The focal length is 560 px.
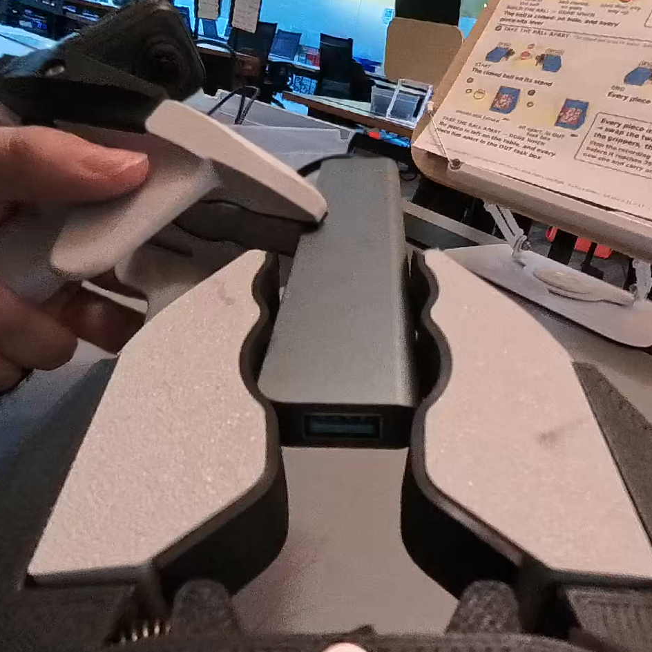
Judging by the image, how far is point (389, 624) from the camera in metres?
0.196

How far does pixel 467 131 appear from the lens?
19.92 inches

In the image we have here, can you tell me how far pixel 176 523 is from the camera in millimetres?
70

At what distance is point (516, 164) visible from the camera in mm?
473

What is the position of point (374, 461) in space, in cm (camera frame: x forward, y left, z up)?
(27.0, -2.4, -6.3)

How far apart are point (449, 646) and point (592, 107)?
19.99 inches

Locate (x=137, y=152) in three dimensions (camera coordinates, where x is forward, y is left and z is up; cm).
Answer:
(15.9, 5.3, 5.1)

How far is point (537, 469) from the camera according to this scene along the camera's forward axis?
75mm

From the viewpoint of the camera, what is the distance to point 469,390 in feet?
0.286

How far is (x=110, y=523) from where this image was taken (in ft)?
0.230

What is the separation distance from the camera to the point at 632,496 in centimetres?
7.1

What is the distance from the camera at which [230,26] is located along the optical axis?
3.038 meters

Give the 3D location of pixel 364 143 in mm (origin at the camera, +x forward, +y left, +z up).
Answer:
(2257, -170, 772)
